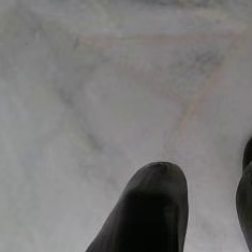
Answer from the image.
> Pixel (247,228) or pixel (77,95): which one is nearer the camera? Answer in a sentence.
That's pixel (247,228).
> Give me the range from the camera to pixel (87,150). Report lengths in centimetres. A rough figure will do. Tell me briefly.
Somewhere near 68cm.
> Depth to pixel (57,197), please. Report lengths in centimetres. A rough figure will do. Tell me briefly.
Approximately 69cm.
> distance camera pixel (67,128)
Report lengths in centimetres. A rough figure will do. Tell me briefly.
Approximately 69cm.
> Camera distance of pixel (179,89) in centimetres? A rough figure will do. Answer in a sentence.
I'd say 65cm.
